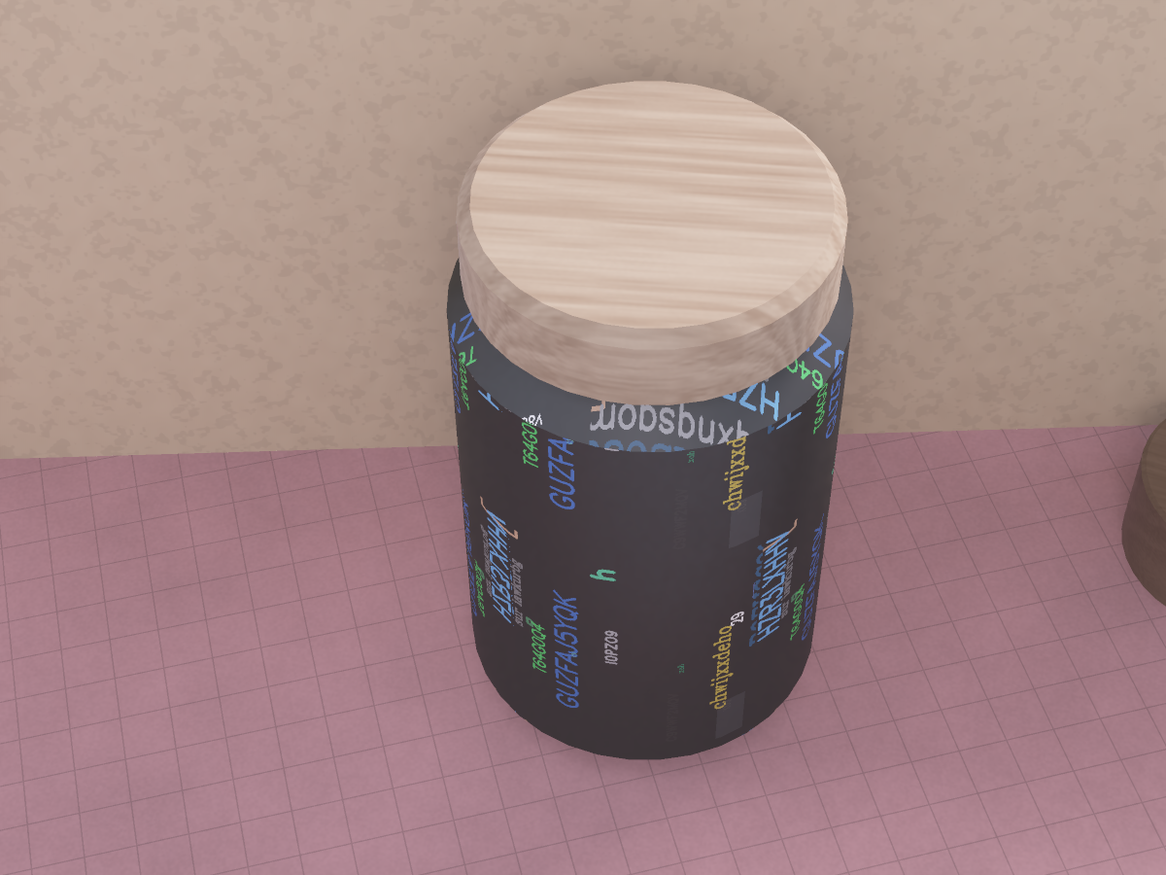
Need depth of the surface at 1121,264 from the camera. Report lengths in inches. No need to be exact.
Close to 15 in.
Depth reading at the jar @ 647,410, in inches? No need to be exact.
Approximately 11 in.
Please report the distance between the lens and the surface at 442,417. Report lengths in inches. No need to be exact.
16 in or so.
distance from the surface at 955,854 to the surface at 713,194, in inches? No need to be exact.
approx 5 in
